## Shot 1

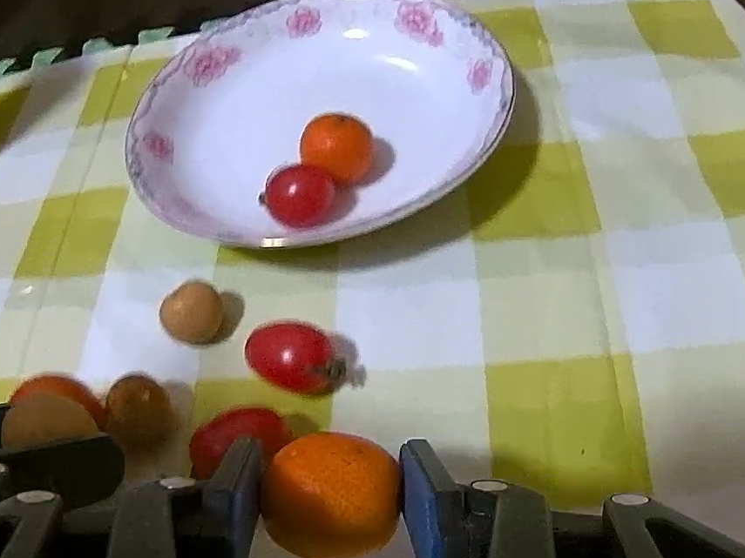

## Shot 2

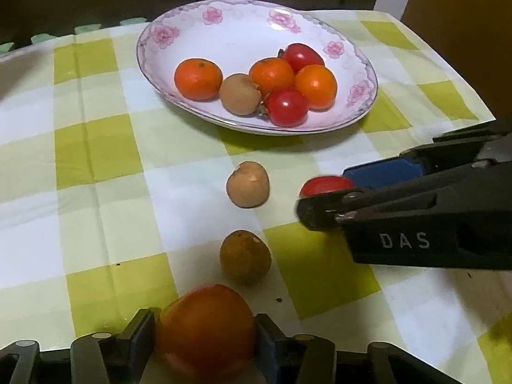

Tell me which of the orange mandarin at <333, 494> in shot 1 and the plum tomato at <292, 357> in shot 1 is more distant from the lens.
The plum tomato

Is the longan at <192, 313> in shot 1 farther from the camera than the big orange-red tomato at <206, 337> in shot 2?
Yes

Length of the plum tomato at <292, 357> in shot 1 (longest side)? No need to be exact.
About 0.04 m

